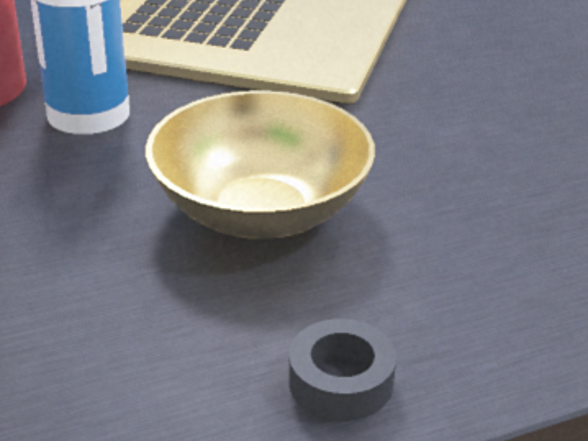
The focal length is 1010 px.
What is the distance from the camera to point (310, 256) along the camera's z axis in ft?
1.97

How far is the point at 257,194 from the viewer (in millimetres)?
645

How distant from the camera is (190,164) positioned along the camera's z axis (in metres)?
0.65

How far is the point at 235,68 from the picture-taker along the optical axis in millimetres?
767

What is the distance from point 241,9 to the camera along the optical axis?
853 mm

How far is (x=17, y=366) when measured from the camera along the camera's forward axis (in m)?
0.52

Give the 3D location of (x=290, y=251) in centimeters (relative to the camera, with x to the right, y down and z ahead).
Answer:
(-0.2, 1.8, 60.4)

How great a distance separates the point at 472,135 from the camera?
0.72 meters

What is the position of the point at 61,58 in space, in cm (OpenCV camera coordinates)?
(-15.3, -10.7, 67.6)

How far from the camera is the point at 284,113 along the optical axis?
0.67 metres

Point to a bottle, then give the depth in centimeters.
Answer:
(77,17), 65.8 centimeters
